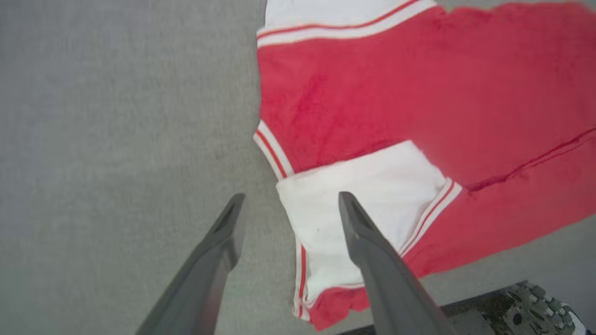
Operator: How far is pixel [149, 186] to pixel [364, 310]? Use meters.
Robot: roughly 0.209 m
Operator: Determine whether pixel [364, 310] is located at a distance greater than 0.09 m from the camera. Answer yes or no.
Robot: Yes.
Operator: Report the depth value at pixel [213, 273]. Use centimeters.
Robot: About 6.4 cm from the camera.
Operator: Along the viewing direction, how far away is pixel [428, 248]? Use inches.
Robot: The camera is 7.8 in from pixel [428, 248].
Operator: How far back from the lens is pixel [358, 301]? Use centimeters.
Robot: It's roughly 18.8 cm from the lens.
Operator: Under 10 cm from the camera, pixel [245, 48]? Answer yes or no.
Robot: No.
